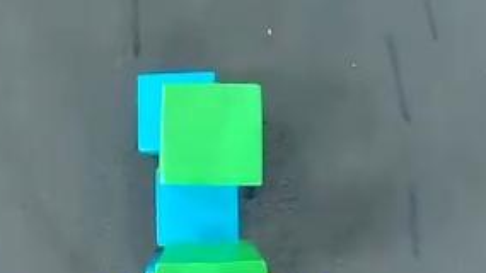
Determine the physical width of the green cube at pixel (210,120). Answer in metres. 0.029 m
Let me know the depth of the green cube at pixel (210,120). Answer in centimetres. 10.3 cm
